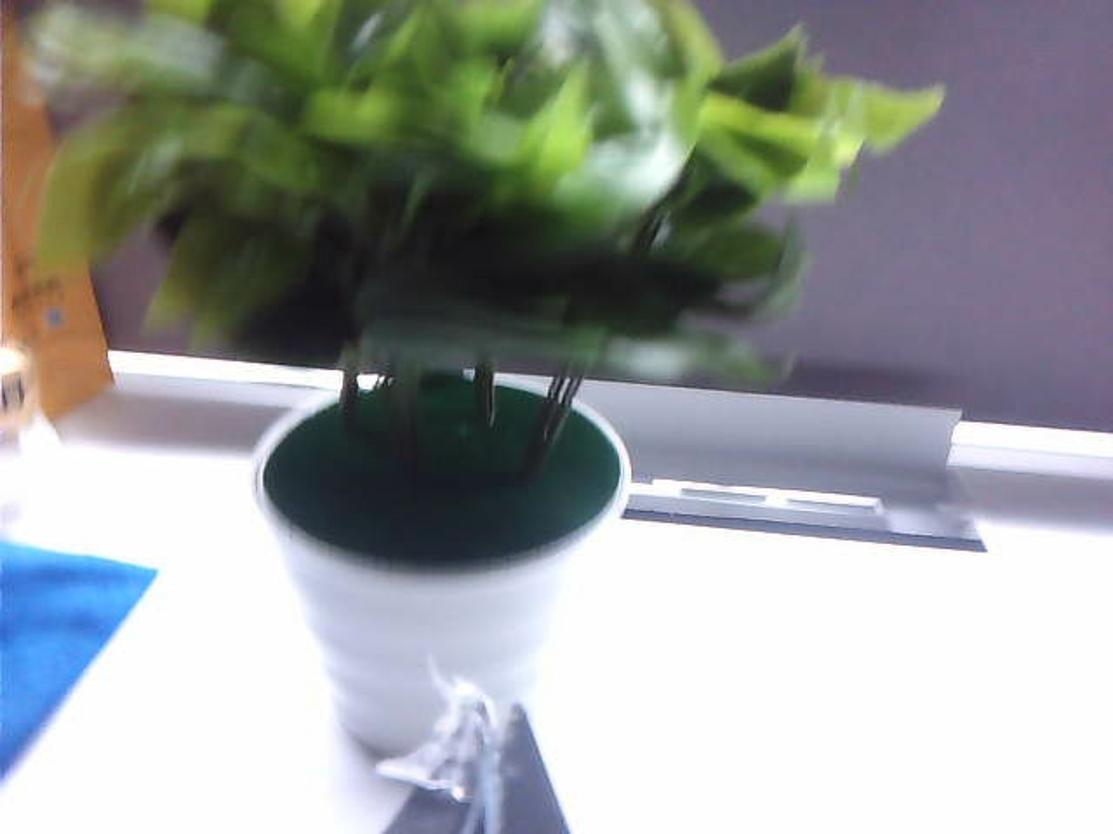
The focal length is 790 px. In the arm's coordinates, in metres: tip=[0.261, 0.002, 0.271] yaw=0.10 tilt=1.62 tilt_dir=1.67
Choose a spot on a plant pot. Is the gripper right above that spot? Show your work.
Plant pot: pixel (437, 589)
Where the gripper would land: below the picture
Error right in the picture ~ -0.035 m
Error up in the picture ~ 0.155 m
Picture right, in the arm's axes = (cos(yaw), sin(yaw)) = (cos(0.10), sin(0.10)) = (0.995, 0.100)
Picture up, in the arm's axes = (-sin(yaw), cos(yaw)) = (-0.100, 0.995)
Move = error right * picture right + error up * picture up = -0.035 * (0.995, 0.100) + 0.155 * (-0.100, 0.995) = (-0.050, 0.151) m
Goal = tip + move = (0.261, 0.002) + (-0.050, 0.151) = (0.211, 0.153) m
Distance to move = sqrt((-0.050)**2 + 0.151**2) = 0.159 m
Lined up (within 0.02 m)? 0.159 >= 0.02, so no
